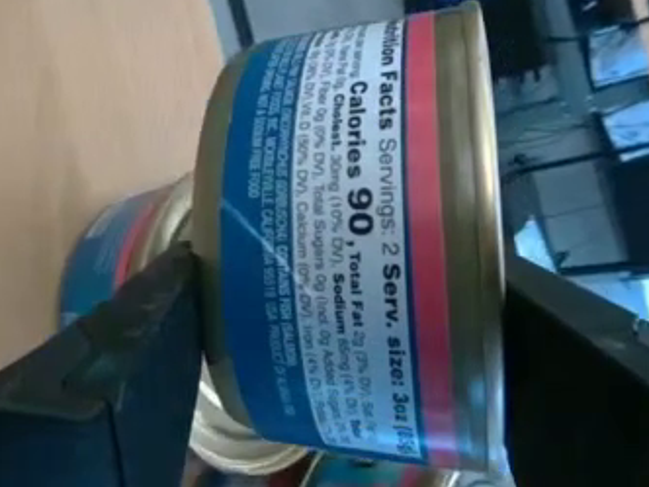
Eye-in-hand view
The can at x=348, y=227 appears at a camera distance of 8.3 centimetres.
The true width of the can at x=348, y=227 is 4.2 centimetres.
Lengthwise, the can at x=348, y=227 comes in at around 6.3 centimetres.
